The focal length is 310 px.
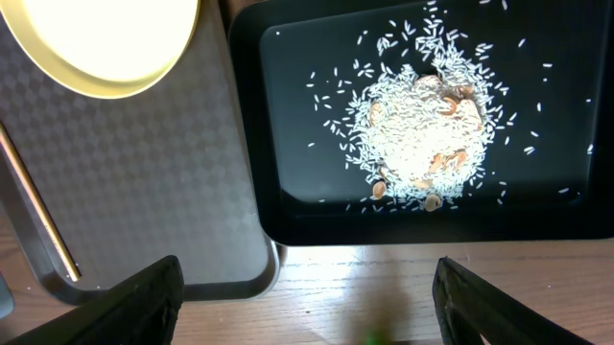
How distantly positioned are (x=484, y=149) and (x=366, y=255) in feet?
0.45

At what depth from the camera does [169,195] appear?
313 millimetres

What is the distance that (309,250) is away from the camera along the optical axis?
30.4 cm

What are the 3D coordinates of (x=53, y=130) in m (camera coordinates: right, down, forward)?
(-0.257, -0.041, 0.315)

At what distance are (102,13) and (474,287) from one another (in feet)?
1.11

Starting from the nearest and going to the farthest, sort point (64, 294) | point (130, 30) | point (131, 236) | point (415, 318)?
point (130, 30) → point (415, 318) → point (131, 236) → point (64, 294)

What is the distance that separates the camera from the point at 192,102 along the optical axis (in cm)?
28.1

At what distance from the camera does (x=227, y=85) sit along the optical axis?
0.27m

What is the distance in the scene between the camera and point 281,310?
0.33 m

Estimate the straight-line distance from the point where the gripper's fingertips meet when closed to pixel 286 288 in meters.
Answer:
0.24

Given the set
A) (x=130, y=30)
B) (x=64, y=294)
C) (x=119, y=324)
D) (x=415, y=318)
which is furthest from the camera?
(x=64, y=294)

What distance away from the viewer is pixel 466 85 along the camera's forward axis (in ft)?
0.77

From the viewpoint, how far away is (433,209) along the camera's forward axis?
0.27 metres

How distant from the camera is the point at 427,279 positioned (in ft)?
0.96

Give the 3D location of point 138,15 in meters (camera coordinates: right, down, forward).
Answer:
(-0.143, -0.134, 0.267)

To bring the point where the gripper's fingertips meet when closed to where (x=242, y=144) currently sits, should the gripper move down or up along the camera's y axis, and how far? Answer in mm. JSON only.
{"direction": "up", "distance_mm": 57}

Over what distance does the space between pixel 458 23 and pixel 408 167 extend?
0.11 m

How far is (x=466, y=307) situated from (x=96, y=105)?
13.46 inches

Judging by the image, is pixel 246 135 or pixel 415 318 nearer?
pixel 246 135

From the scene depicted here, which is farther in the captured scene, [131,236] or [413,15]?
[131,236]

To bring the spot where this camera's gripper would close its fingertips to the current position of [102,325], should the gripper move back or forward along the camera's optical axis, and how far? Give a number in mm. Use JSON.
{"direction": "back", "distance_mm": 32}

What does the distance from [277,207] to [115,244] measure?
20.0cm

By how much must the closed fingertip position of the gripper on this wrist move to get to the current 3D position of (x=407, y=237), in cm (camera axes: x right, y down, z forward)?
(8.4, 1.9, 15.7)

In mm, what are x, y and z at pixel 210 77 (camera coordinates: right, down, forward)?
(-82, -82, 272)

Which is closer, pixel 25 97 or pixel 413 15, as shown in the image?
pixel 413 15

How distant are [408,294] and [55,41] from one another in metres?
0.41

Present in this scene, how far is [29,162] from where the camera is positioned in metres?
0.33
